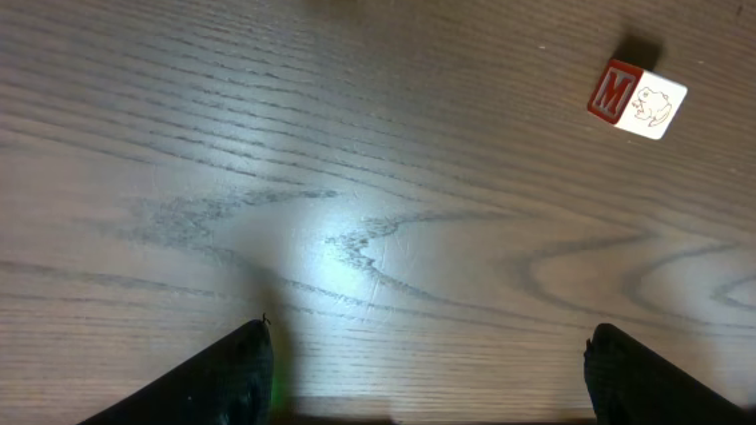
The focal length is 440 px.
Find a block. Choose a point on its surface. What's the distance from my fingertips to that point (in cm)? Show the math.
Where the fingertips would meet: pixel (426, 345), depth ~ 9.5 cm
Block: pixel (636, 99), depth ~ 21.3 cm
Forward = object depth - fingertip depth = 21.3 - 9.5 = 11.8 cm
Right of the fingertips ~ 10.3 cm
Down from the fingertips ~ -7.9 cm
Total distance = sqrt(forward**2 + right**2 + down**2) = sqrt(11.8**2 + 10.3**2 + (-7.9)**2) = 17.5 cm
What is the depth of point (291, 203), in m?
0.231
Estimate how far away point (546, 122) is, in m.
0.242
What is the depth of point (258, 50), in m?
0.193
